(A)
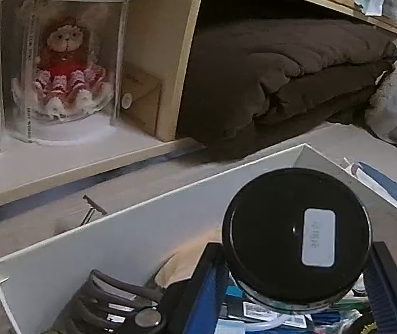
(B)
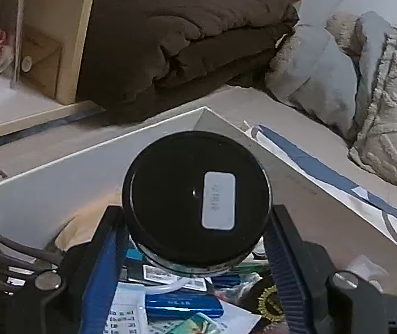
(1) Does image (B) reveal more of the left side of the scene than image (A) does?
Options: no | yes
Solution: no
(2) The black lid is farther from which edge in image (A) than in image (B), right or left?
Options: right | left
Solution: left
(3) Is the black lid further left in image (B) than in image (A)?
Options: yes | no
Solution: yes
